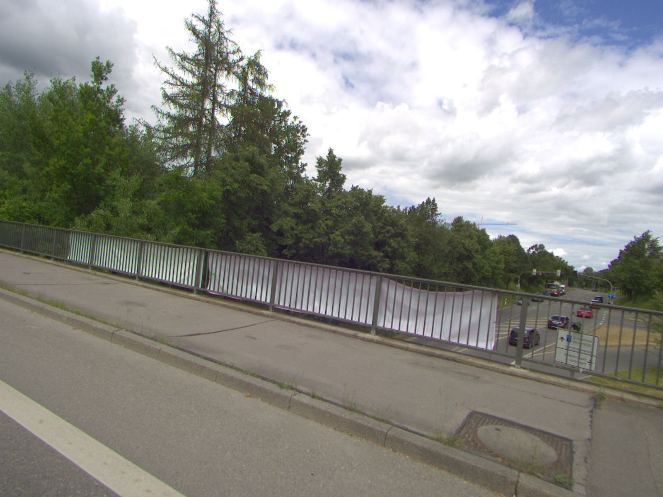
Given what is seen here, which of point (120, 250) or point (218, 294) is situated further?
point (120, 250)

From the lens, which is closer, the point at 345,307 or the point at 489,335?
the point at 489,335

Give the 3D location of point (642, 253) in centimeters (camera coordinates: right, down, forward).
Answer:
(6051, 89, 7988)

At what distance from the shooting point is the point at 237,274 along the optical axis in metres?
8.57

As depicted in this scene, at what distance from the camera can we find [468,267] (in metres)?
48.0

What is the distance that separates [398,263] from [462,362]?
9085mm

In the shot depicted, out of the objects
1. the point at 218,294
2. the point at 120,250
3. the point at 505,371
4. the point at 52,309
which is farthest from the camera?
the point at 505,371

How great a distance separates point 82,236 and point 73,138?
5402 millimetres

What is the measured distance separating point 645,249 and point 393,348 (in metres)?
74.4

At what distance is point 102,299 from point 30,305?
1.22m

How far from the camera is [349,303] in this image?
282 inches

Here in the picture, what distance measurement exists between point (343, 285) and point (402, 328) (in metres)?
1.28

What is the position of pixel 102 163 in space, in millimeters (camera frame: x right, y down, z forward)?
(-9511, -3382, 17071)

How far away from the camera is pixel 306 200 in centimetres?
2721

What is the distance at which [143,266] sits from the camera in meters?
10.1

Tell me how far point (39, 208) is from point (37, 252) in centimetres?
448

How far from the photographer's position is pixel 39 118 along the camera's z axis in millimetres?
18507

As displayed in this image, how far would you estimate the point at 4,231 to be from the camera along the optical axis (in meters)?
14.7

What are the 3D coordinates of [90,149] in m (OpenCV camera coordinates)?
(-10.12, -4.01, 17.28)

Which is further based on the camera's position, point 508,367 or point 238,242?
point 508,367

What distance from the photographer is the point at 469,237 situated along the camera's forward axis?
49.4m

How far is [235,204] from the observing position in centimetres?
2124

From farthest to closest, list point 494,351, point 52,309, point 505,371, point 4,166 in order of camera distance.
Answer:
1. point 505,371
2. point 4,166
3. point 52,309
4. point 494,351
